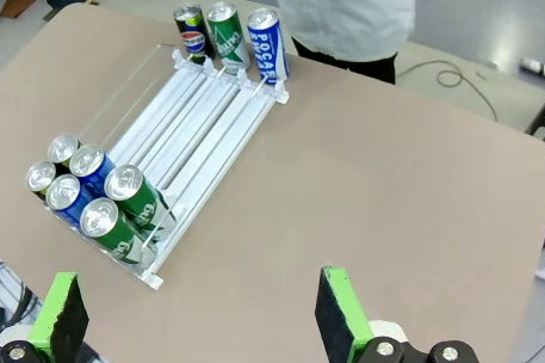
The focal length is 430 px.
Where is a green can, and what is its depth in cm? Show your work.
Location: (127, 185)
Endpoints: (127, 214), (154, 189)
Apparent span = √((154 − 127)² + (214 − 189)²) = 37 px
Real span ≈ 4.8 cm
Distance from the camera = focal length × real span / apparent span = 430 × 4.8 / 37 = 55.8 cm
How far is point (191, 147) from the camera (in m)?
0.702
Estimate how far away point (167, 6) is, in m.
2.472
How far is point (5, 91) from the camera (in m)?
0.964
